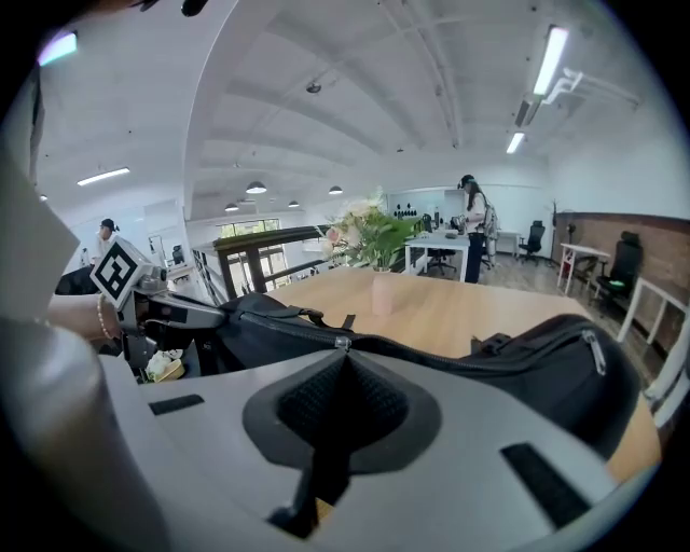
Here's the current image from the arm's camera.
Q: What distance is the spot at pixel (429, 133) from the camera at?
A: 336 centimetres.
Q: Depth of the spot at pixel (232, 140) from the viewer?
A: 272 centimetres.
Q: Distance of the spot at pixel (274, 336) from the lens?
A: 15 centimetres.
Q: How far into the scene is the spot at pixel (491, 271), counting from the camera?
A: 281 centimetres.
Q: Tell me the distance from the camera to the spot at pixel (370, 217).
A: 33 centimetres.
